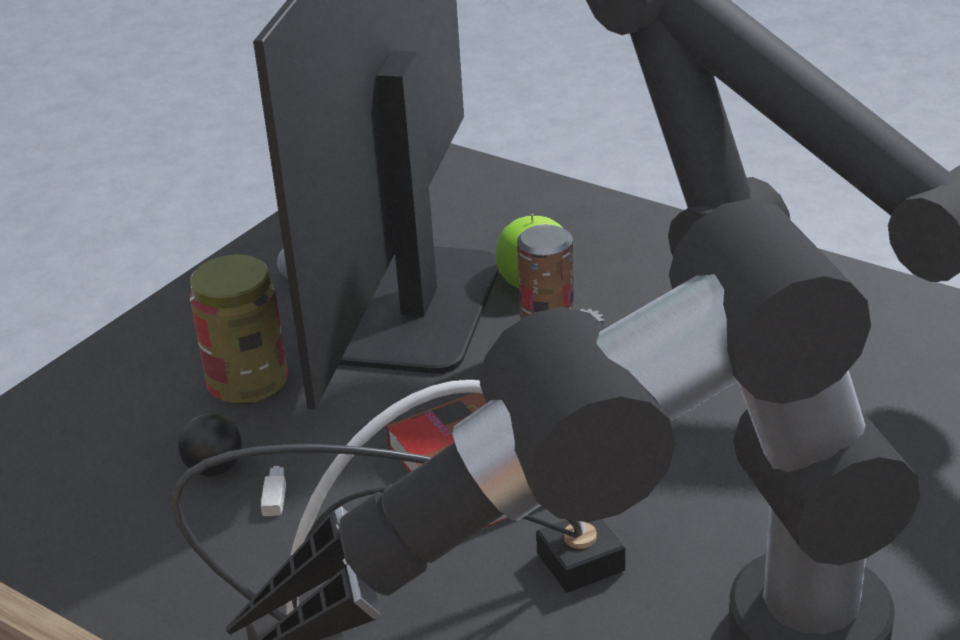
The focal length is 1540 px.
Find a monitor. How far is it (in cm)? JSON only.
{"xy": [368, 183], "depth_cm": 144.0}
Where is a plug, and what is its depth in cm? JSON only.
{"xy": [273, 492], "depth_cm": 135.8}
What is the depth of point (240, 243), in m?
1.739
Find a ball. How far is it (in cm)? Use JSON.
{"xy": [209, 442], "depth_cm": 136.6}
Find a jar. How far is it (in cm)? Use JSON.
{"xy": [238, 329], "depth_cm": 143.3}
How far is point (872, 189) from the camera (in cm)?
136.0
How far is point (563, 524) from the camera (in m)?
1.279
